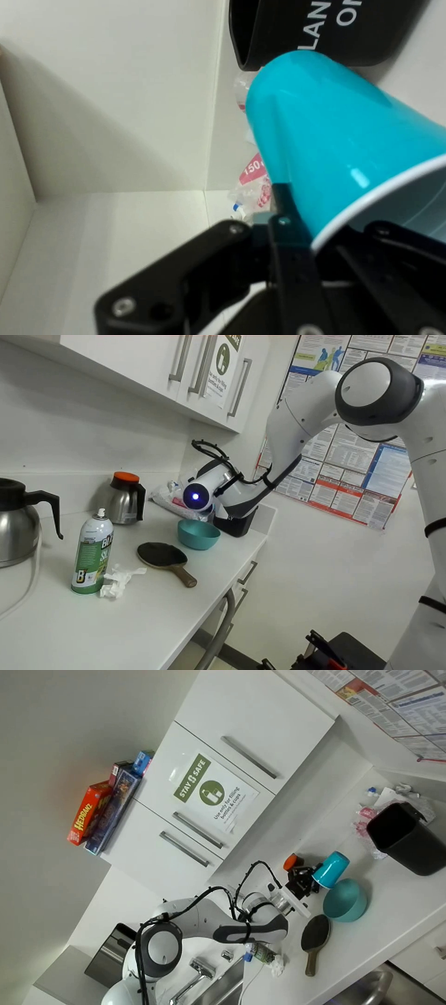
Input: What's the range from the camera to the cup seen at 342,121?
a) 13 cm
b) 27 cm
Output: a
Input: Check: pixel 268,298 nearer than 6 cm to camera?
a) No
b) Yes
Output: a
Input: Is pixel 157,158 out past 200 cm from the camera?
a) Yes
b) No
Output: b
